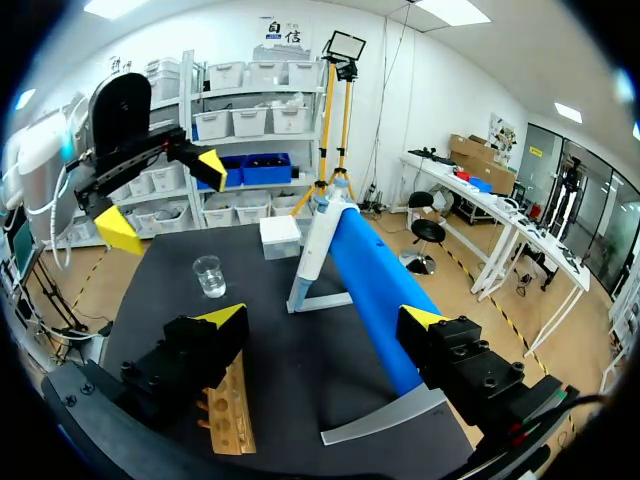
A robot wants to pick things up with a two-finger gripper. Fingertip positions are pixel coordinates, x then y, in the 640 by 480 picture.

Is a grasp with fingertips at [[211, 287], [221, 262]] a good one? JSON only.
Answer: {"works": true}

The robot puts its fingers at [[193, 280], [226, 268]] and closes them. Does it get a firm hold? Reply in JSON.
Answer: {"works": true}

